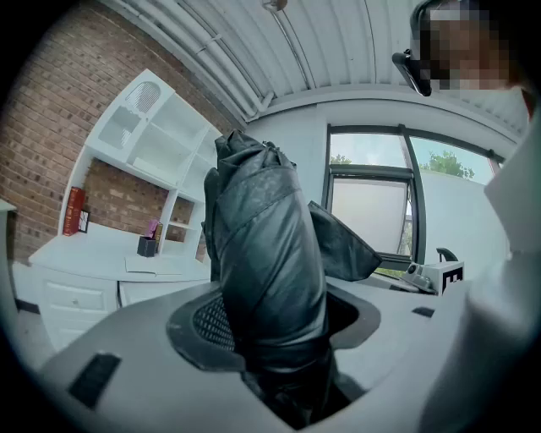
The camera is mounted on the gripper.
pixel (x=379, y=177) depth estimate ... 102 cm
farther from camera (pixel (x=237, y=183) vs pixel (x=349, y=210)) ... pixel (x=349, y=210)
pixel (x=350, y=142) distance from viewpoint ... 128 cm
